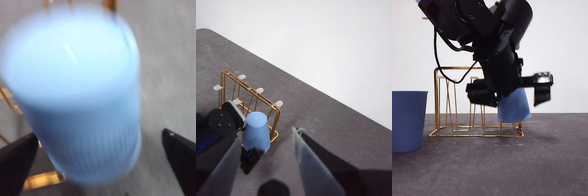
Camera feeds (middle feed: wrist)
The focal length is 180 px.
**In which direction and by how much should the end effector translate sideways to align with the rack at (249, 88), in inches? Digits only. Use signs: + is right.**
-2.4

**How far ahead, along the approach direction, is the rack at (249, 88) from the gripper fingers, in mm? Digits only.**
381

